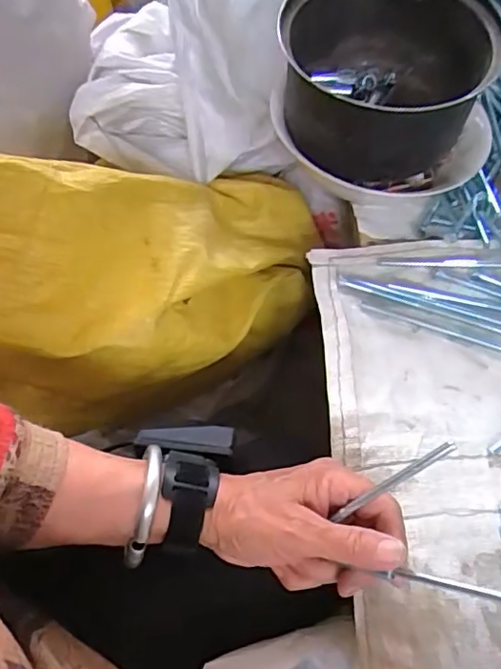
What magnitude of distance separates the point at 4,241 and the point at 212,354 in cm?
18.8

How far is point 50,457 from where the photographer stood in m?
0.326

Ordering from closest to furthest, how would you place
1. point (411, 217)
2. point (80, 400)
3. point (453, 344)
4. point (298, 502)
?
point (298, 502), point (453, 344), point (80, 400), point (411, 217)

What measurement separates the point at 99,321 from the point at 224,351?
111 millimetres

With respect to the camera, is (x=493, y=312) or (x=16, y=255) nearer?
(x=16, y=255)

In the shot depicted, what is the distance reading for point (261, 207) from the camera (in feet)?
1.820

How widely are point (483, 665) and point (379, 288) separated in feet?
0.932

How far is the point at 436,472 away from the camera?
38.1 centimetres

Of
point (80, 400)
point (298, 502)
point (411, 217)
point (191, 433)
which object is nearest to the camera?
point (298, 502)

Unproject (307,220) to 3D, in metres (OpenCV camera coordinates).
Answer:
(0.061, -0.122, 0.609)

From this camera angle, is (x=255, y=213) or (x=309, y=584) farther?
(x=255, y=213)

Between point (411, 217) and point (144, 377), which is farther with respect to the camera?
point (411, 217)

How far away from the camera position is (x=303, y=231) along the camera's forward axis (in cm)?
60.3

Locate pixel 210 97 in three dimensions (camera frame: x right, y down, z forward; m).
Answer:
(-0.040, -0.234, 0.563)

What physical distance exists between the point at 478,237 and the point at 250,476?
31.3 centimetres

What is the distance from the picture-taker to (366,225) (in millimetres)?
536

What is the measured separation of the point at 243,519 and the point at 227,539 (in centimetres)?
1.8

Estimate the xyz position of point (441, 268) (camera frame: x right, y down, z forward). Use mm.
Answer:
(164, -57, 483)

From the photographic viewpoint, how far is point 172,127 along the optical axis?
0.572 metres

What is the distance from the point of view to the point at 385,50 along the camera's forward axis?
55.2 centimetres

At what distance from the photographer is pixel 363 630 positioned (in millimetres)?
355

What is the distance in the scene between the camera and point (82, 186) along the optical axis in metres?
0.416

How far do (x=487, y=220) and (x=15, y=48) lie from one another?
0.443m
